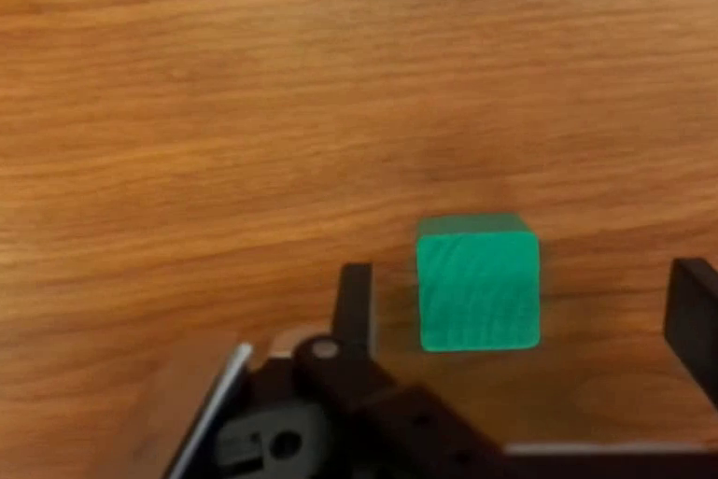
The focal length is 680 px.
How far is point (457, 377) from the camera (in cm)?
20.8
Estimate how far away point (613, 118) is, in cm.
19.1
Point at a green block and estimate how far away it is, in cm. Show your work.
Location: (475, 249)
Edges: (419, 284), (539, 280)
Apparent size = √((539 − 419)² + (284 − 280)²) = 120 px
Real size ≈ 3.0 cm
Depth = focal length × real size / apparent size = 680 × 3.0 / 120 = 17.0 cm
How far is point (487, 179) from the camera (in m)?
0.196
